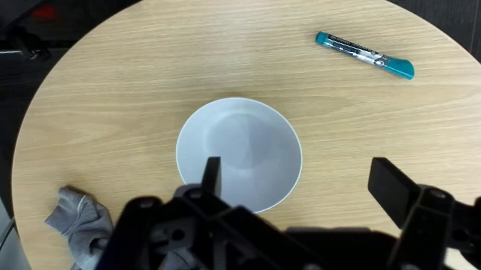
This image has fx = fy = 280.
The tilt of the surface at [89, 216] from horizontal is 15 deg.
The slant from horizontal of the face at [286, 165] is 68 deg.
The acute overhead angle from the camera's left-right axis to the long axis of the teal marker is 19 deg.
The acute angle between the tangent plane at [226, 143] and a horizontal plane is 8 deg.
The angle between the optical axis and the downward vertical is 20 deg.
